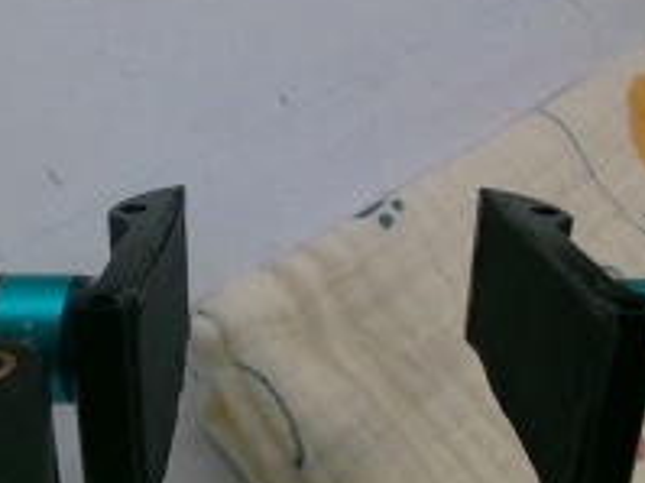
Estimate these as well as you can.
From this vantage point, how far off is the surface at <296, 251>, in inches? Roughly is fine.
Approx. 6 in.
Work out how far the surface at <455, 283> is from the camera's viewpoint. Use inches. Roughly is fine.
Approx. 7 in.
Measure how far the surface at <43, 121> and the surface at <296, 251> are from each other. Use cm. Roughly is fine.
Approx. 7 cm.
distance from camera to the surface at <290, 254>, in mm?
Approx. 159 mm.
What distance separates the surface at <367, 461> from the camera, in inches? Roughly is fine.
Approx. 5 in.
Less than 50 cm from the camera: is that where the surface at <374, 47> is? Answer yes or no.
Yes.
